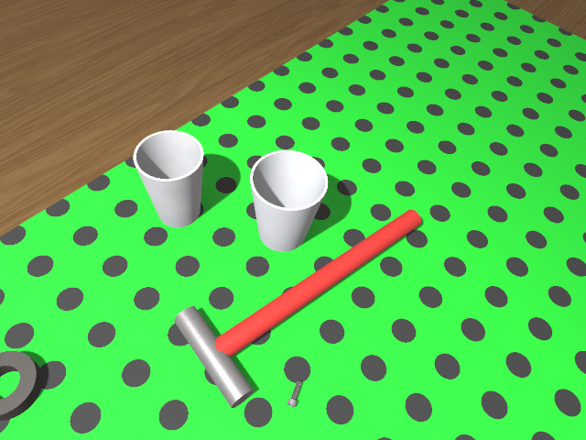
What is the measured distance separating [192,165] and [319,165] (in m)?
0.155

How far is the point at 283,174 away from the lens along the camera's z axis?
1.806ft

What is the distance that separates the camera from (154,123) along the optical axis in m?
1.663

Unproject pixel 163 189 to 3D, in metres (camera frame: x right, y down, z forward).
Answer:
(-0.141, -0.033, 0.499)

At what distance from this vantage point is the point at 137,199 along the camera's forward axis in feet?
1.957

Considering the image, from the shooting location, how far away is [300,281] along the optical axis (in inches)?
20.82

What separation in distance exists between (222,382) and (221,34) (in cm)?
184.9

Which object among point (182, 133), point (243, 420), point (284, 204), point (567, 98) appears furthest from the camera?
point (567, 98)

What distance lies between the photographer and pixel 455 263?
0.585m

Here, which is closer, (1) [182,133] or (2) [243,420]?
(2) [243,420]

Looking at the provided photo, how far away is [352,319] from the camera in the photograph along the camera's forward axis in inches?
20.81

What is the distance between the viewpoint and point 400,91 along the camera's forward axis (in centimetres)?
77.3

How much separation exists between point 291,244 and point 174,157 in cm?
17.7

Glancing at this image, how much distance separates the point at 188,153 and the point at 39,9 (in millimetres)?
1927

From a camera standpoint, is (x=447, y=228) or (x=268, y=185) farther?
(x=447, y=228)

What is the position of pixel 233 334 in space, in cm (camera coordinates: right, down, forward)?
(-6.2, 11.9, 47.9)

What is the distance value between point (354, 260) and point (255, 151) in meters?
0.227

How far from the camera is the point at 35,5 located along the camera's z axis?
2.002m

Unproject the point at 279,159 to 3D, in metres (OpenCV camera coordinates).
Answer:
(-0.015, -0.070, 0.532)

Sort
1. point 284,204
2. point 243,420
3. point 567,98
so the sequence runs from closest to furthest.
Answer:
point 243,420 < point 284,204 < point 567,98

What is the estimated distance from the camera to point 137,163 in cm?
50.0

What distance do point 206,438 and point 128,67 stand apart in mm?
1703
